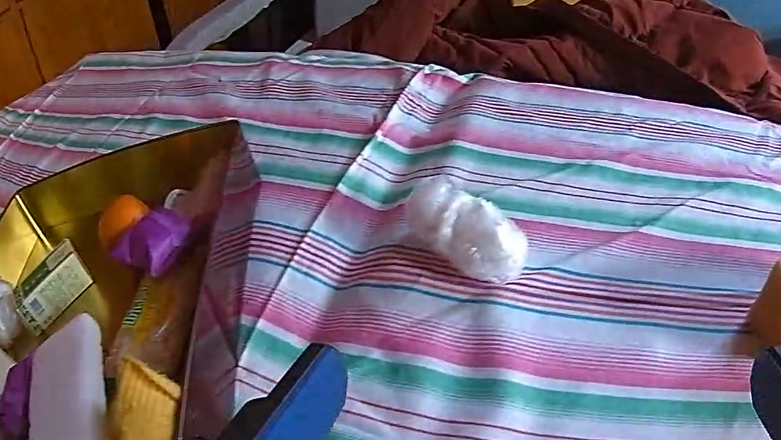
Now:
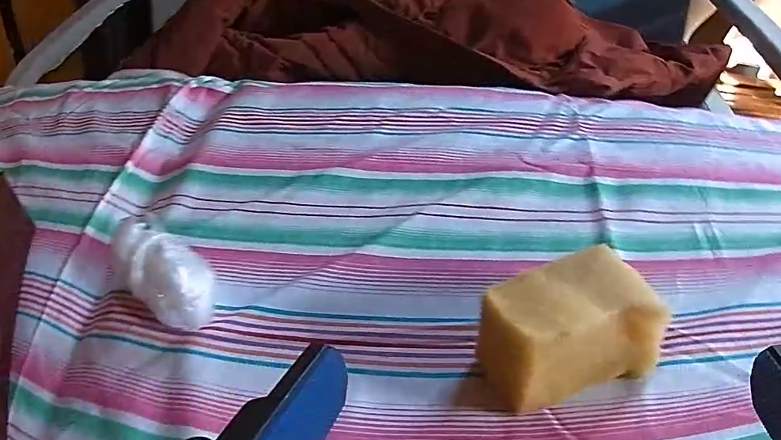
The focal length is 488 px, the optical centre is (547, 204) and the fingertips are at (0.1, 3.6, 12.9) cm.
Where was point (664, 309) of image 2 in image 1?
out of view
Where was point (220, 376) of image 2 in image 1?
[529, 325]
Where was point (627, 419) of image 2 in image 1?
out of view
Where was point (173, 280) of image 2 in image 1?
[494, 237]
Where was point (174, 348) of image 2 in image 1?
[476, 300]
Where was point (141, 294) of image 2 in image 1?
[445, 248]
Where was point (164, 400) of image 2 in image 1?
[468, 346]
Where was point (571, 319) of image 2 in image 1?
out of view
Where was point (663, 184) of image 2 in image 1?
out of view
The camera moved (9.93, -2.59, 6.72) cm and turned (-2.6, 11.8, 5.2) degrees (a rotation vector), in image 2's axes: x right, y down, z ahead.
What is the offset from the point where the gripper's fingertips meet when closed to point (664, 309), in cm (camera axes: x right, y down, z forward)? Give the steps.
In image 1: out of view, so can't triangulate
Estimated depth ≈ 20.1 cm
Right of the camera ≈ 5.0 cm
Down from the camera ≈ 4.5 cm
Offset = (right, down, depth) - fingertips = (5.0, 4.5, 20.1) - (0.1, 3.6, 12.9) = (4.9, 0.9, 7.2) cm
Is that point where the fingertips would close? no
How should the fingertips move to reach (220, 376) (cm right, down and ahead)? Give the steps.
In image 1: (529, 325)
Lens distortion: too large to triangulate
Estimated depth ≈ 18.4 cm
Right of the camera ≈ -15.7 cm
Down from the camera ≈ 8.2 cm
Offset = (right, down, depth) - fingertips = (-15.7, 8.2, 18.4) - (0.1, 3.6, 12.9) = (-15.8, 4.6, 5.5) cm
Is that point where the fingertips would close? no
